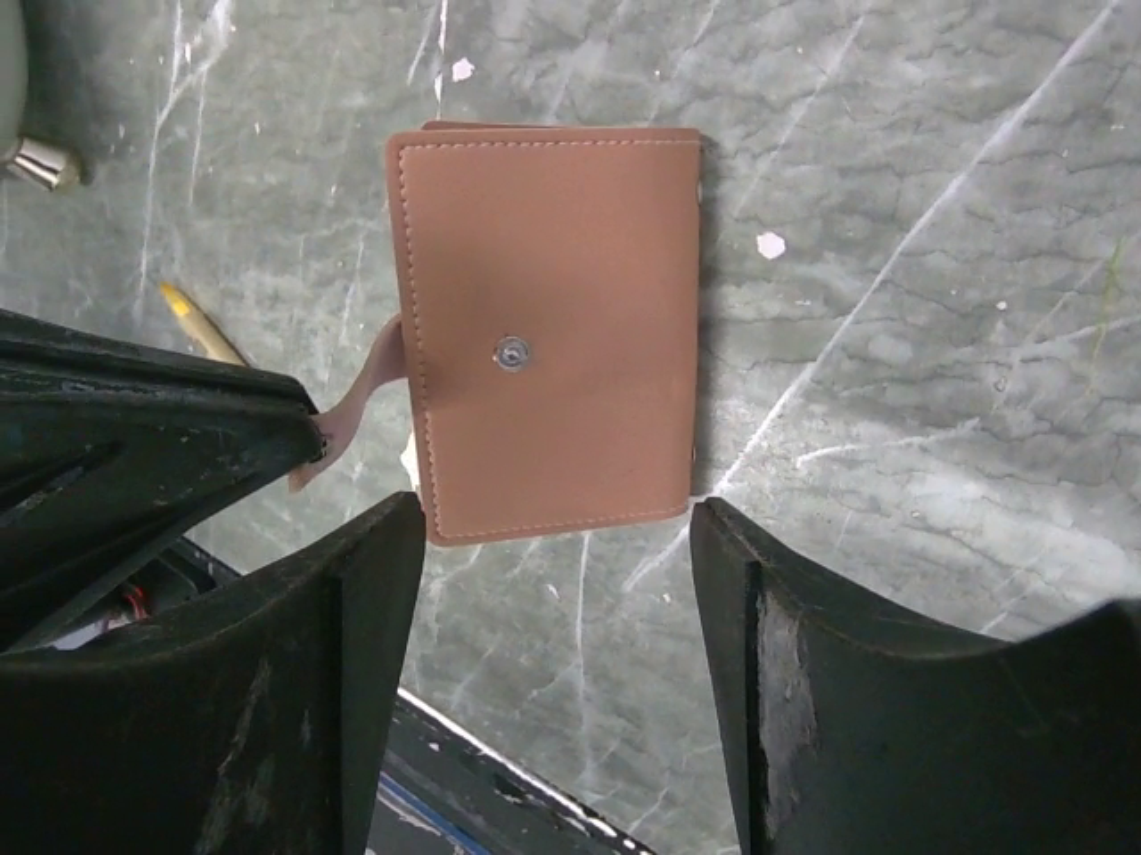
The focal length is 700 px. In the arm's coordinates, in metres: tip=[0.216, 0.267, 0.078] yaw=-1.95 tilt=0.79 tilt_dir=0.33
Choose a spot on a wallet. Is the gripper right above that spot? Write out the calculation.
Wallet: at (541, 339)
Where the gripper would land: (682, 433)
Offset right in the image ≈ -0.027 m
Offset up in the image ≈ 0.028 m
Image right, in the arm's axes = (cos(yaw), sin(yaw)) = (cos(-1.95), sin(-1.95)) = (-0.370, -0.929)
Image up, in the arm's axes = (-sin(yaw), cos(yaw)) = (0.929, -0.370)
Move = offset right · image right + offset up · image up = -0.027 · (-0.370, -0.929) + 0.028 · (0.929, -0.370) = (0.036, 0.015) m
Goal = tip + move = (0.216, 0.267) + (0.036, 0.015) = (0.252, 0.282) m
Length of the move = √(0.036² + 0.015²) = 0.039 m
Lined up (within 0.02 m)? 0.039 ≥ 0.02, so no
